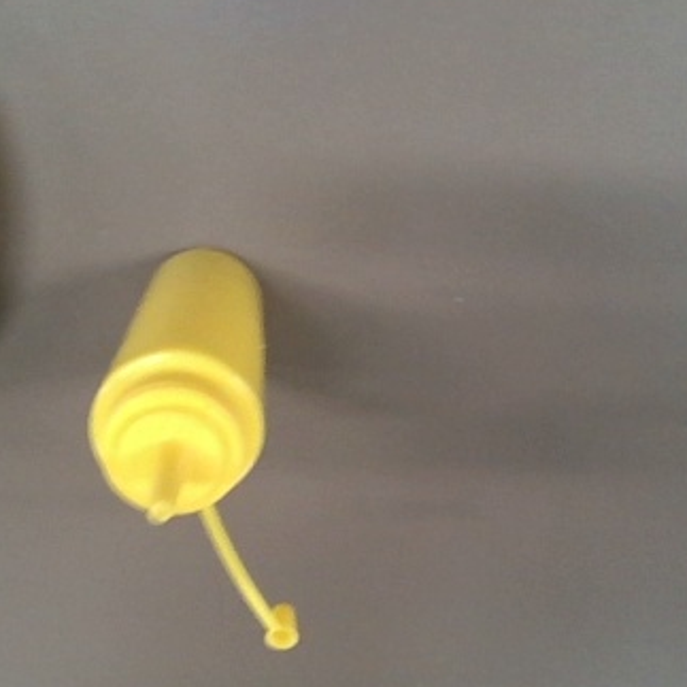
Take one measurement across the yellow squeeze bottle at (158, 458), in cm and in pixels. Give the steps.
Actual size ≈ 4.5 cm
Edges: (100, 465), (261, 447)
Apparent size = √((261 - 100)² + (465 - 447)²) = 162 px
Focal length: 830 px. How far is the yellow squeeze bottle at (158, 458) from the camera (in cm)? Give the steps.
Distance from the camera = focal length · actual size / apparent size = 830 · 4.5 / 162 = 23.1 cm
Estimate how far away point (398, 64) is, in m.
0.325
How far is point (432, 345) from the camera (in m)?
0.375
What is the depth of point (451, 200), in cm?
34.8
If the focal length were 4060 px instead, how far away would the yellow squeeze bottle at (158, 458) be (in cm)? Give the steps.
Distance from the camera = focal length · actual size / apparent size = 4060 · 4.5 / 162 = 112.8 cm
